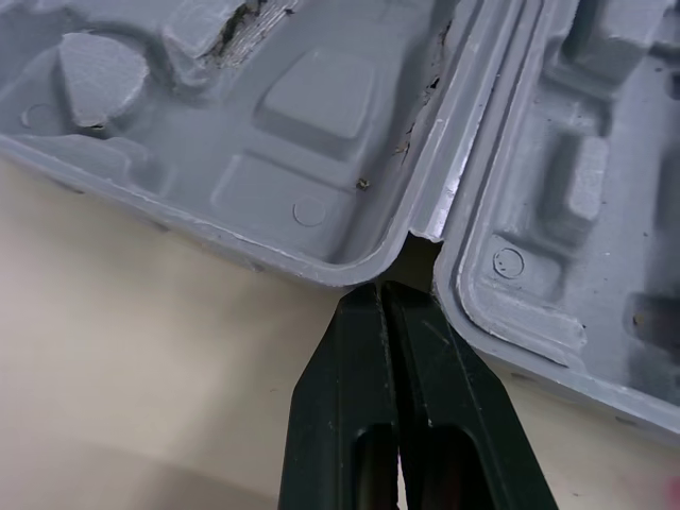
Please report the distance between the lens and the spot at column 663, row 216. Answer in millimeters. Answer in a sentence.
The depth of the spot at column 663, row 216 is 116 millimeters.
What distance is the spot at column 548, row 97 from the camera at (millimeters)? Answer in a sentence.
The spot at column 548, row 97 has a depth from the camera of 130 millimeters.
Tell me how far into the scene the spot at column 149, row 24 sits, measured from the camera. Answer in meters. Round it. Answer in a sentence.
Looking through the camera, the spot at column 149, row 24 is about 0.11 meters away.
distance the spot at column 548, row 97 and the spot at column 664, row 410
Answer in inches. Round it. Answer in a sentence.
Going straight from the spot at column 548, row 97 to the spot at column 664, row 410 covers 4 inches.
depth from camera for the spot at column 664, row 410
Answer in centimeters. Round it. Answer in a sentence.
The spot at column 664, row 410 lies at roughly 8 centimeters from the camera.
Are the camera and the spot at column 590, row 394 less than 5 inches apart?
yes
